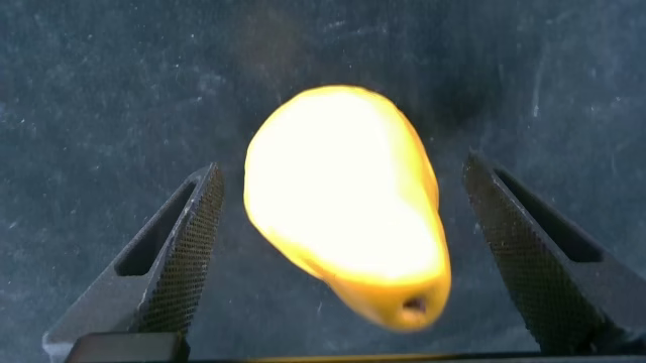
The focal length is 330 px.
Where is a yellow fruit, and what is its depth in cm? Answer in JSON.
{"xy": [341, 197], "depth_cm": 8.3}
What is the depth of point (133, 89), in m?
0.13
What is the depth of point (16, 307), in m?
0.17
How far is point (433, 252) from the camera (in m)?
0.08
